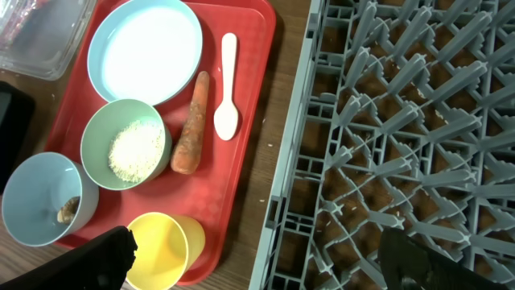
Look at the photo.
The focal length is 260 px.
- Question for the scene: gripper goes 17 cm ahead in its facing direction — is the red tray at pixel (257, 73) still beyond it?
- yep
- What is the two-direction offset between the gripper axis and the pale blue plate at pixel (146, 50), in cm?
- 17.2 cm to the left; 3.7 cm up
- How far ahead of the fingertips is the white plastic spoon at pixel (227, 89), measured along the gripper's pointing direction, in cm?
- 29.4 cm
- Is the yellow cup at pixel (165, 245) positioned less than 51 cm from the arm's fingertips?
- yep
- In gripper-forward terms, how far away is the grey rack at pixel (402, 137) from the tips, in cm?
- 22.1 cm
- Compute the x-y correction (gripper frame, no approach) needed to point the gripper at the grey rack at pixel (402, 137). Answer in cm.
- 17.8 cm to the right; 5.2 cm down
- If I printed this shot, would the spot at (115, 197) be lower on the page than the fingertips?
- nope
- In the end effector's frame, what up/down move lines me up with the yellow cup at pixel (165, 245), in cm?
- 16.8 cm down
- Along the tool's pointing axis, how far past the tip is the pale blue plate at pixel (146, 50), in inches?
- 14.0 in
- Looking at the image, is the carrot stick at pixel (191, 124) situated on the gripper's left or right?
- left
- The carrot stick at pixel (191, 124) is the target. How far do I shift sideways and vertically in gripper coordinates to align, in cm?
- 8.4 cm to the left; 4.7 cm down
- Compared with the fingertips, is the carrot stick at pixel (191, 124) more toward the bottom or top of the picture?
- top
